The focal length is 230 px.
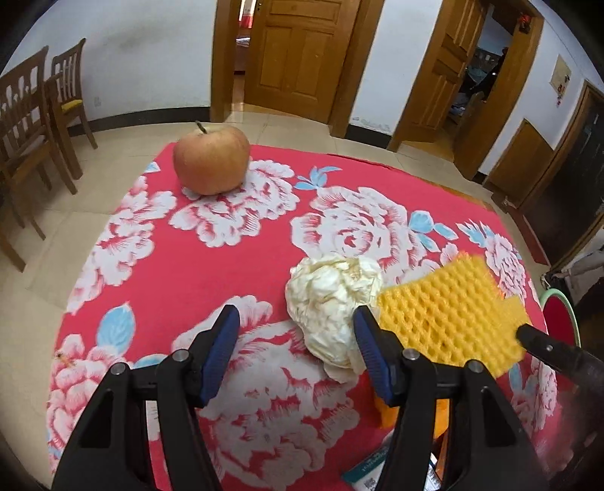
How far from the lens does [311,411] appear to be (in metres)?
0.112

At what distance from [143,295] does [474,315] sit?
0.706ft

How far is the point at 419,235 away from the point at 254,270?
16.9 cm

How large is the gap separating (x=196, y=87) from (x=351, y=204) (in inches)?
64.42

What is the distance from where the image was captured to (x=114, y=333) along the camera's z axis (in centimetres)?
11.3

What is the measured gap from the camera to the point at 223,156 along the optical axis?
170 millimetres

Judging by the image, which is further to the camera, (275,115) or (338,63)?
(275,115)

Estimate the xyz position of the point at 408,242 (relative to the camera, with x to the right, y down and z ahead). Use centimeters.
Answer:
(10.7, -0.8, 20.9)

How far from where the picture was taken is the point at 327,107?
1.524 m

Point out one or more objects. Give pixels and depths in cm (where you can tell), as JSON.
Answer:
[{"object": "yellow foam net", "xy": [449, 309]}, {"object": "apple", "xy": [211, 159], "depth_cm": 16.7}, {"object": "floral red cloth", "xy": [181, 264], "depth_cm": 15.6}, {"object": "crumpled paper wad", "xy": [334, 306], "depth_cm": 11.7}]

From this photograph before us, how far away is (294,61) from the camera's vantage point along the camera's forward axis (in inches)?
52.26

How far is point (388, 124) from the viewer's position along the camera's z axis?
4.653ft

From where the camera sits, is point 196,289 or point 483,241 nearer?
point 196,289

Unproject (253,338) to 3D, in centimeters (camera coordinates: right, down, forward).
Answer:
(-2.8, 5.5, 13.5)

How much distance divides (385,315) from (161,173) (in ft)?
0.833

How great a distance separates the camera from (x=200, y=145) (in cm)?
16.2

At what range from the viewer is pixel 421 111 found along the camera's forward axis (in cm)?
158.1

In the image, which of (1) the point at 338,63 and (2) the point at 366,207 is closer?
(2) the point at 366,207
